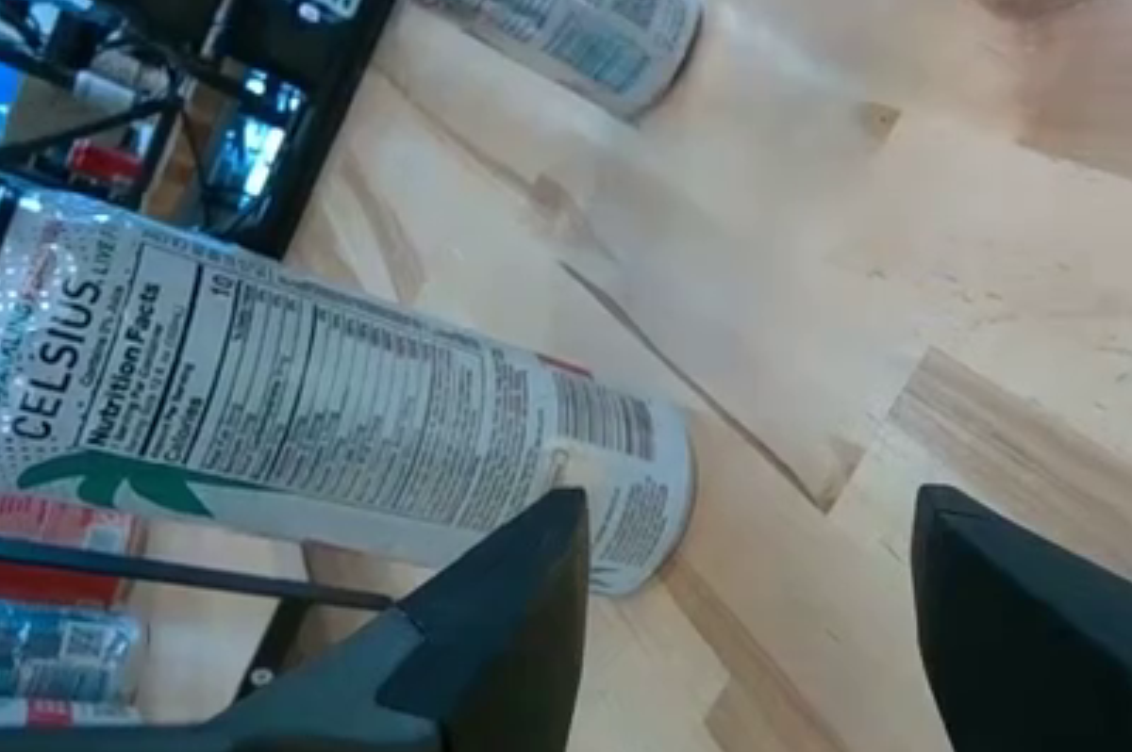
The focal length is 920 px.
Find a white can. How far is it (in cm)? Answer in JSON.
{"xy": [171, 383], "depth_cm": 16.3}
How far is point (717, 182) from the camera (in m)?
0.276
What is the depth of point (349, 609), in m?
0.351
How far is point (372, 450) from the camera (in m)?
0.187
